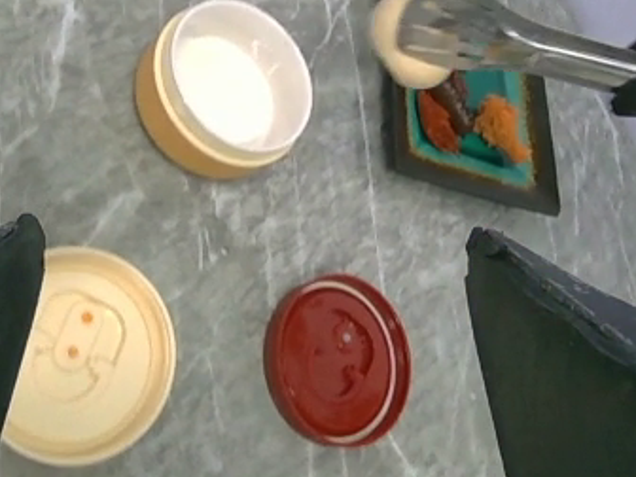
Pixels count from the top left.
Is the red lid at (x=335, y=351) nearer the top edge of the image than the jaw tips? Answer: No
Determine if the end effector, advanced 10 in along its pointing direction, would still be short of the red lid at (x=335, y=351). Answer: No
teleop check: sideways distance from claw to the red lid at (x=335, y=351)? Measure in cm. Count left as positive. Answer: -4.2
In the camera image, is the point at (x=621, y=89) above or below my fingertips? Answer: Above
